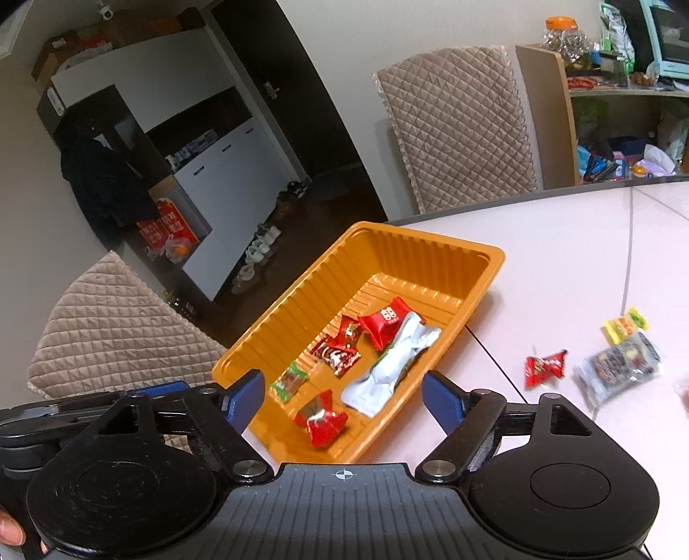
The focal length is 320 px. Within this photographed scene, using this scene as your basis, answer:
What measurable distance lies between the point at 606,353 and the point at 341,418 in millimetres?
245

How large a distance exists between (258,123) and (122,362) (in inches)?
102.81

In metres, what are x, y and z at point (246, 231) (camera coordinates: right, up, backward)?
(-0.764, 0.515, -2.395)

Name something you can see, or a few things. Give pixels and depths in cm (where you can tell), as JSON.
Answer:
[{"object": "green packet", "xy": [290, 382], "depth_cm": 35.5}, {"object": "table", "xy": [553, 266], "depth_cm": 31.9}, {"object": "white wrapper", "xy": [392, 366], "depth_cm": 30.0}, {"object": "red packet", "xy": [545, 367], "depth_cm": 23.3}, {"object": "yellow packet", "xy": [625, 323]}, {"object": "dark clear-wrapped packet", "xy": [620, 368]}]

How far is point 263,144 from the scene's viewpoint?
8.603 feet

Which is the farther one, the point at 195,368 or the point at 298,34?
the point at 298,34

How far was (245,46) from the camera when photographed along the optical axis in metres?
2.136

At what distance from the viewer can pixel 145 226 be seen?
6.379ft

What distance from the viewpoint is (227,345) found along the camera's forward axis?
179.2 cm

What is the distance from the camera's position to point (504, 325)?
0.301 meters

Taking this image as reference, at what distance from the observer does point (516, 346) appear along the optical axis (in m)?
0.279

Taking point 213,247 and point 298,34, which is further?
point 213,247

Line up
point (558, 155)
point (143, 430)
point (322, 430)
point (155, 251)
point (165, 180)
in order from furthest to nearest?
point (155, 251)
point (165, 180)
point (558, 155)
point (322, 430)
point (143, 430)

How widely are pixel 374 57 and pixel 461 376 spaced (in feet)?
3.745

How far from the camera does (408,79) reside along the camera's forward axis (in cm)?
80.2

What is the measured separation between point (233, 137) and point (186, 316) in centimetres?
147.9

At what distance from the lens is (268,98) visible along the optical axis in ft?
8.312

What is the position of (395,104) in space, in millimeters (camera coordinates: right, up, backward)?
(157, 601, -862)
